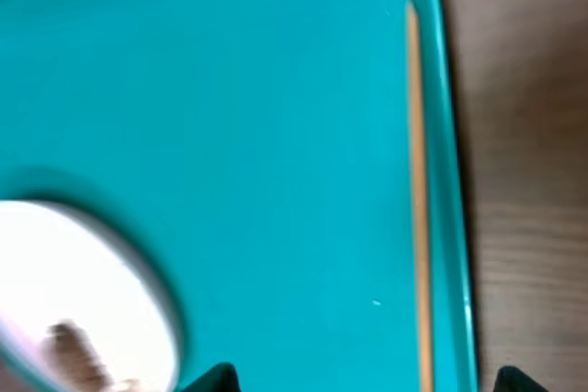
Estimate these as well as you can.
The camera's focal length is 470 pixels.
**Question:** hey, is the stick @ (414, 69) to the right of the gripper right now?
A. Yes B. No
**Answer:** A

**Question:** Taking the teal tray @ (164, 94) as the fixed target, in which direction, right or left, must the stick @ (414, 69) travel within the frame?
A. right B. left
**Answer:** B

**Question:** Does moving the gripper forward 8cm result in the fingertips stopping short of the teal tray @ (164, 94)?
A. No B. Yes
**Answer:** B

